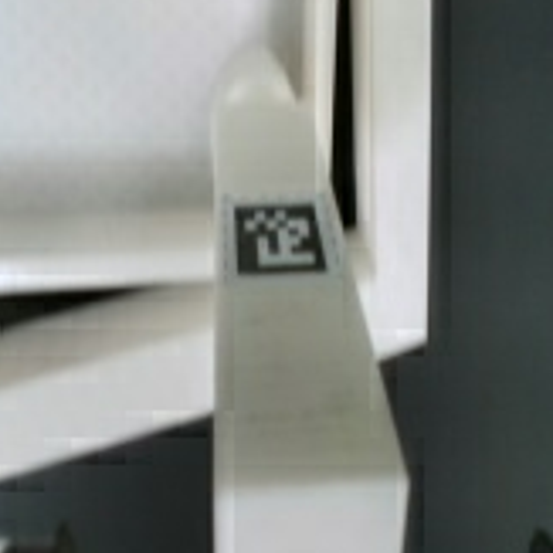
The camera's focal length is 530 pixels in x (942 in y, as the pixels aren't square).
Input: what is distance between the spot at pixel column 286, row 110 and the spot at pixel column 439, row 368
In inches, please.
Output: 4.9 in
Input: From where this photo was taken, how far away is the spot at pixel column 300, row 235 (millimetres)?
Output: 126 mm
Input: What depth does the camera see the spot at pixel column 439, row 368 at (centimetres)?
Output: 25.4 cm
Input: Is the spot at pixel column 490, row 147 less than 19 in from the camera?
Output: Yes
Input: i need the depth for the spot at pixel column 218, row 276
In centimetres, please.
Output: 11.8 cm
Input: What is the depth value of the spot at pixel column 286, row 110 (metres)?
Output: 0.169 m
